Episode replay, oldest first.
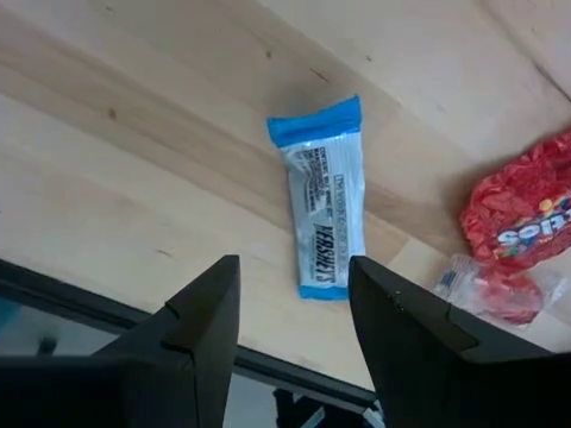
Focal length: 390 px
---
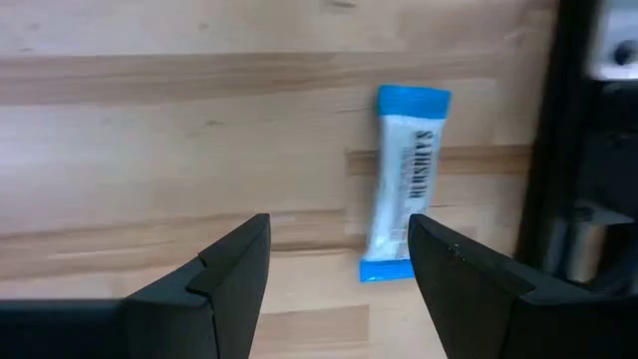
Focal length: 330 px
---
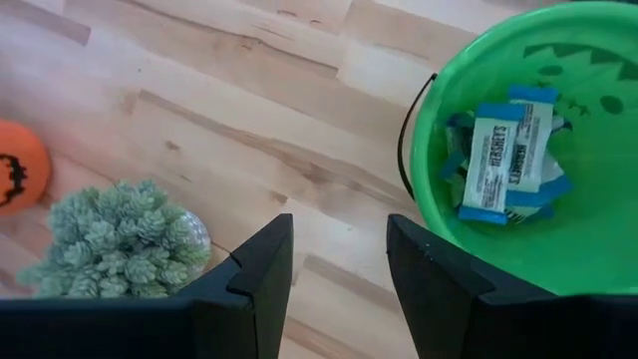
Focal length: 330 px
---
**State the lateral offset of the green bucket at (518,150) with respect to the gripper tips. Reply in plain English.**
Just about 14.2 cm right.

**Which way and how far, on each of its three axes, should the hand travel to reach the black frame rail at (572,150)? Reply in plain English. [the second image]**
Head 10.2 cm right, 1.7 cm up and 4.2 cm forward.

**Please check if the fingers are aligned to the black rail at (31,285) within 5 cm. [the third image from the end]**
no

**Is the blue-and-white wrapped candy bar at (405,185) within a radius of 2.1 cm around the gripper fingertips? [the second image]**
no

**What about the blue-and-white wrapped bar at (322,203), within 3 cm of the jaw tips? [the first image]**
no

